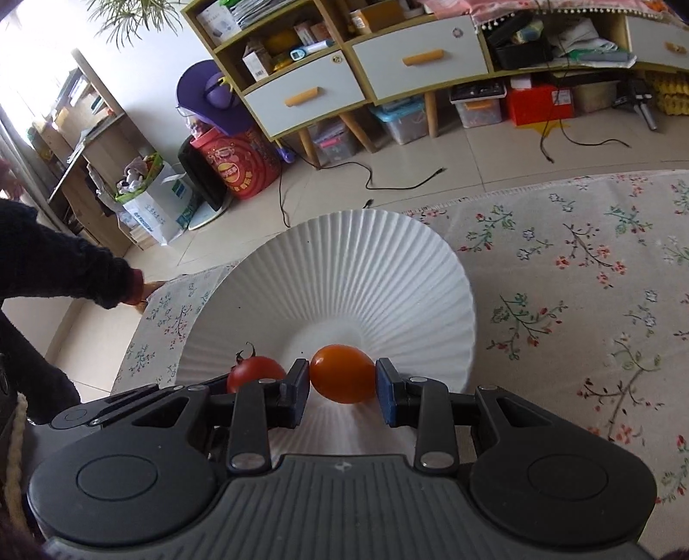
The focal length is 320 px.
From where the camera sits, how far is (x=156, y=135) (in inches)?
49.34

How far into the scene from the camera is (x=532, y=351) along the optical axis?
0.152 m

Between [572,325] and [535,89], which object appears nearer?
[572,325]

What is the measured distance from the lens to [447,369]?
13.1 cm

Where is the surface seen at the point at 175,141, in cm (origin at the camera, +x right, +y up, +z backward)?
(-80.0, 72.9, -127.1)

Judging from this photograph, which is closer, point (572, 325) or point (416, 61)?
point (572, 325)

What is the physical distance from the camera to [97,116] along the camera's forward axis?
1157 mm

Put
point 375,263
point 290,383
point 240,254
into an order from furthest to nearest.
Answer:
1. point 240,254
2. point 375,263
3. point 290,383

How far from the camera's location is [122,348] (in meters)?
1.055

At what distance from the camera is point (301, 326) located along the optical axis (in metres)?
0.226

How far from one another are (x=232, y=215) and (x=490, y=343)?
1202mm

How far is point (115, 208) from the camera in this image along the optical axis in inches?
49.71

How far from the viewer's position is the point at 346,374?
0.139m

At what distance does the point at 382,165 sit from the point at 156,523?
3.347 ft

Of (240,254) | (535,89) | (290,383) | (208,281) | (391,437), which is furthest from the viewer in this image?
(240,254)

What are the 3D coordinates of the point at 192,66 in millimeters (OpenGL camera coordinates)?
(-536, 816, -846)

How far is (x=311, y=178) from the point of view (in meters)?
1.080

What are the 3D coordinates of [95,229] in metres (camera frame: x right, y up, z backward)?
(-1.540, 0.398, -1.546)

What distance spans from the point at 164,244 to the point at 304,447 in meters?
1.551

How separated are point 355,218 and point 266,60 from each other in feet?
3.009

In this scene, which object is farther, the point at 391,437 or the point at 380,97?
the point at 380,97

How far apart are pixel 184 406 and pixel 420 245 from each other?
14.7cm

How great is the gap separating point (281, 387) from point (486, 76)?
974 mm
